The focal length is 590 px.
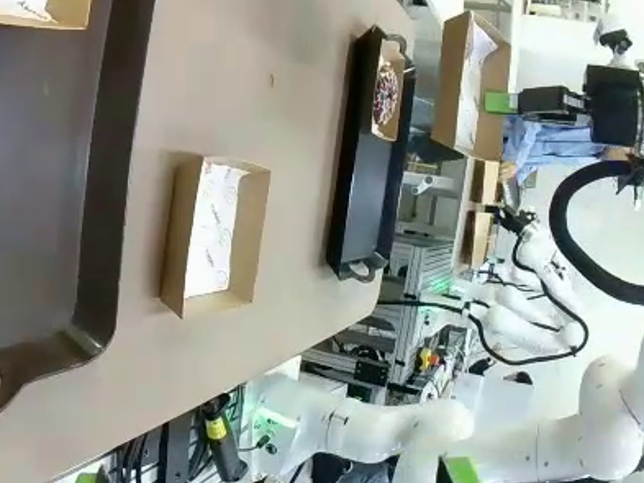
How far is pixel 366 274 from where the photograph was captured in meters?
1.012

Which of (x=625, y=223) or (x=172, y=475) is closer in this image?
(x=172, y=475)

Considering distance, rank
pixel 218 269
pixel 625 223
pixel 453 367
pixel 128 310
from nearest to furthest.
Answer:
pixel 128 310 < pixel 218 269 < pixel 453 367 < pixel 625 223

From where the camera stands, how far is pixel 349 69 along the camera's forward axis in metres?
0.844

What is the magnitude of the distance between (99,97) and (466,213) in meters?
2.342

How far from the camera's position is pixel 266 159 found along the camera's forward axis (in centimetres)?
65.6

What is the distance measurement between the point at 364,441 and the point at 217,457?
0.276 metres

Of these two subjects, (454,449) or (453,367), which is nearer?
(454,449)

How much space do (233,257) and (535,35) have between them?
4.146 meters

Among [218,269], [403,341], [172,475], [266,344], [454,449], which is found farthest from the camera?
[403,341]

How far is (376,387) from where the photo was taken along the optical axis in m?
2.801

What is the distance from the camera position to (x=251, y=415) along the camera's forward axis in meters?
1.042

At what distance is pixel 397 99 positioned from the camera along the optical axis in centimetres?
97.1

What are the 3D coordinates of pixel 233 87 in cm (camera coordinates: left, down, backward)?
(8.6, -15.2, -56.7)

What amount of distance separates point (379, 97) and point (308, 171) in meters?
0.180

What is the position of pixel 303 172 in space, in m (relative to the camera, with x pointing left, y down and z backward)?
(0.023, -0.088, -0.756)

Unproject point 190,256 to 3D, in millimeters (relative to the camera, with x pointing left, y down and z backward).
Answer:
(123, 13, -549)

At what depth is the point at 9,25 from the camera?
0.307 metres

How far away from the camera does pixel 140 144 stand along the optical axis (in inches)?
17.92

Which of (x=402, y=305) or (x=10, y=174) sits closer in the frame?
(x=10, y=174)

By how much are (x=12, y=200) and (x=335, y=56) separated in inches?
21.48

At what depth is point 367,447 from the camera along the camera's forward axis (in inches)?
40.98

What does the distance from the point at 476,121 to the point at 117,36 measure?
15.38 inches
